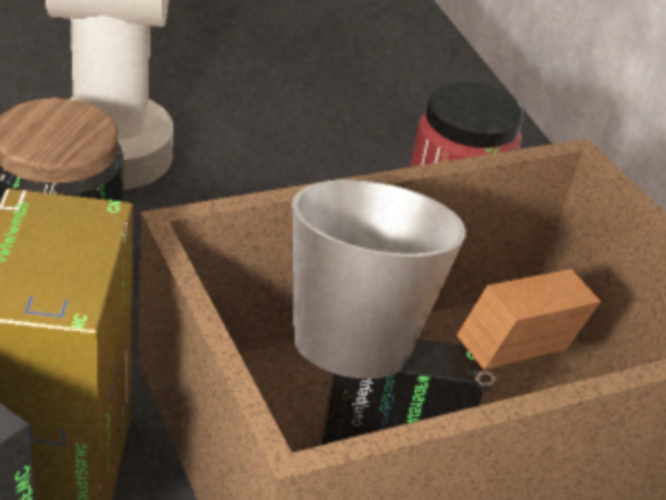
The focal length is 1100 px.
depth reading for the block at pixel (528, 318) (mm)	587
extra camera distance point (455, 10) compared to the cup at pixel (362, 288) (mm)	918
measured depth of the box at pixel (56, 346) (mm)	479
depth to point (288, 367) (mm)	695
